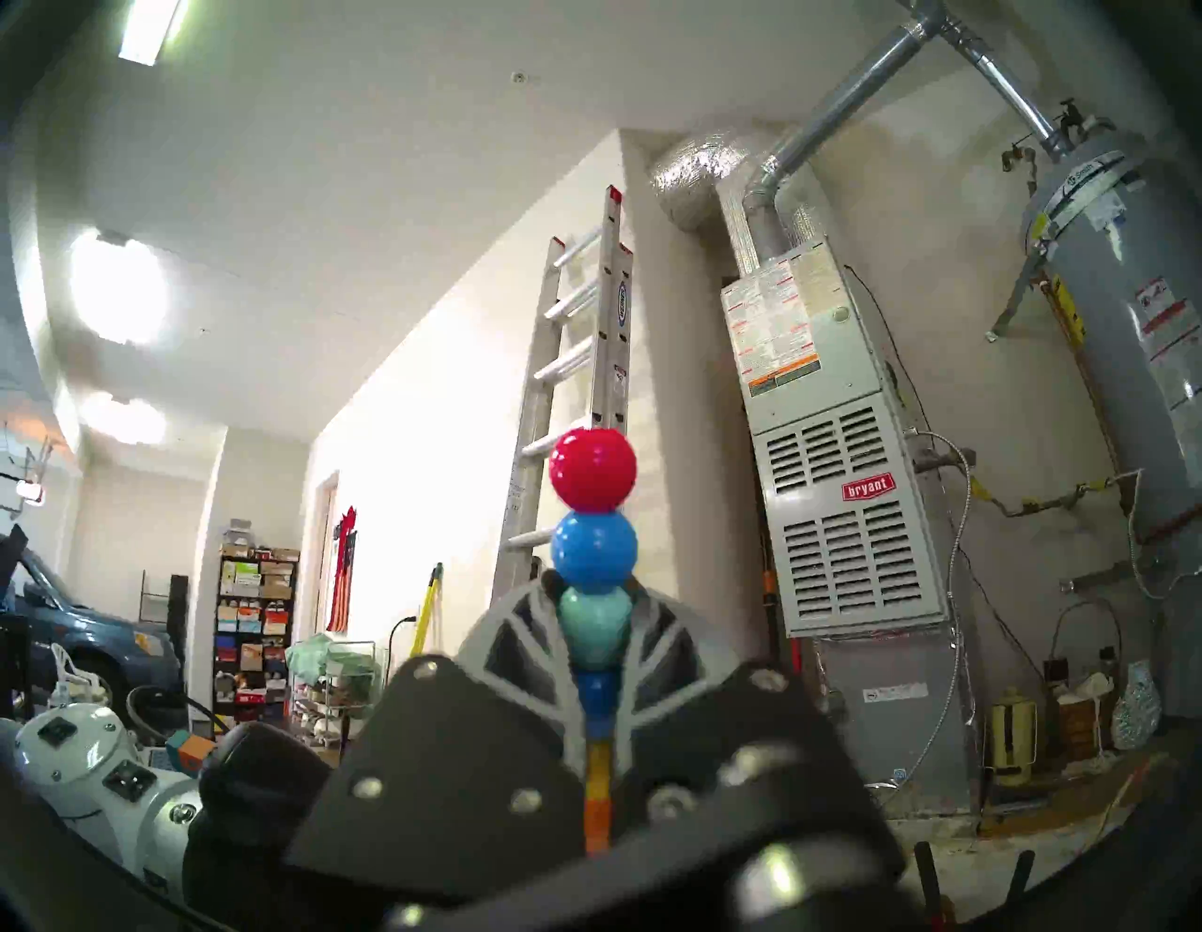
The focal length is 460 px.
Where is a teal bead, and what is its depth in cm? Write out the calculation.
Location: (594, 623)
Endpoints: (595, 594), (595, 669)
Span in the image = 669 - 594 = 75 px
Physical span: about 1.7 cm
Distance from the camera = focal length * physical span / span in the image = 460 * 1.7 / 75 = 10.4 cm
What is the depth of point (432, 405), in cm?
270.3
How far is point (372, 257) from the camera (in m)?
2.610
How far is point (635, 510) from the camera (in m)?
1.400
